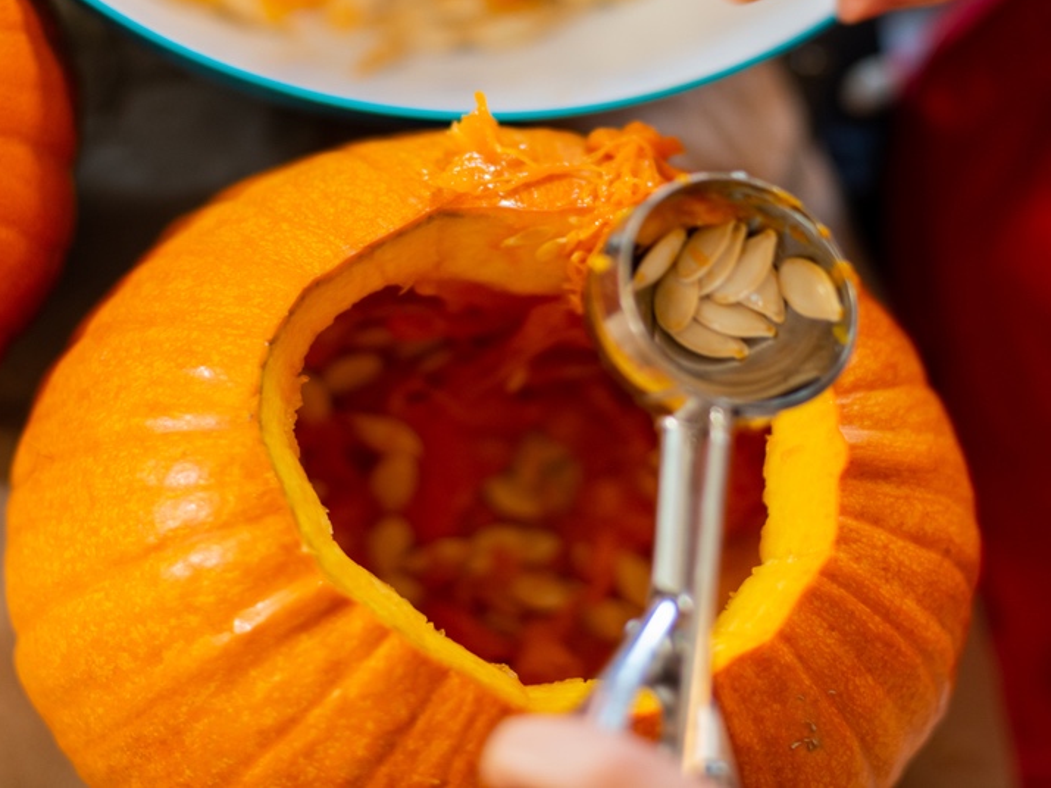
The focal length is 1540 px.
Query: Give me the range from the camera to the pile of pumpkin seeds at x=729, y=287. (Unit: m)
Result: 0.332 m or so.
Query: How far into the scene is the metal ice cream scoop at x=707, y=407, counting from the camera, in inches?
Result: About 11.9 in from the camera.
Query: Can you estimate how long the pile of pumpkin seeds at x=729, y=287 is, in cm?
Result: Roughly 4.5 cm.
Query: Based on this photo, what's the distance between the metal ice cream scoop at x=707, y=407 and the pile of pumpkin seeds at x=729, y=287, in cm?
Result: ~4.0 cm
